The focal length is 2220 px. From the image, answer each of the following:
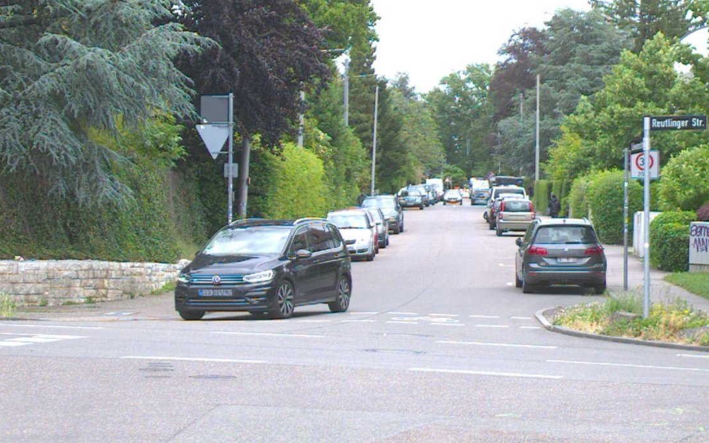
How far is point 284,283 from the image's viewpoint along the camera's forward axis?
35641mm

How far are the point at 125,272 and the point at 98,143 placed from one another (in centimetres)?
283

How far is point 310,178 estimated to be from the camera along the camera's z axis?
220 ft

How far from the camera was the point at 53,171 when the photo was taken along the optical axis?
41.7m

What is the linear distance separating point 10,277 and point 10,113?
311 centimetres

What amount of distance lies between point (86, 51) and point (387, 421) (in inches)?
1115

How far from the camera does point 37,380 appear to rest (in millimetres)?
19664

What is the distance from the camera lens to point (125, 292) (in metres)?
42.7

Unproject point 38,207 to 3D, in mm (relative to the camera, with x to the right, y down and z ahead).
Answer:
(-5944, -272, 41914)

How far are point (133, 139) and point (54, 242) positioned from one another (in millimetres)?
8032

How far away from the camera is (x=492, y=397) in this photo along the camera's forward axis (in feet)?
60.4

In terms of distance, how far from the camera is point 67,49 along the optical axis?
4271cm

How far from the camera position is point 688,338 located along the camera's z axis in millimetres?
29460

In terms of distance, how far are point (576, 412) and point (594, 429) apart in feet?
4.00

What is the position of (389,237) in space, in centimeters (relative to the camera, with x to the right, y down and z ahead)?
(105, 49, 6661)

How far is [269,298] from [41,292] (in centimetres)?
656

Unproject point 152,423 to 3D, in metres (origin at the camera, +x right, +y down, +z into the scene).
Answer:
(-1.39, 1.38, 15.29)

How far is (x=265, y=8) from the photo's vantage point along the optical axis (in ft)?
187
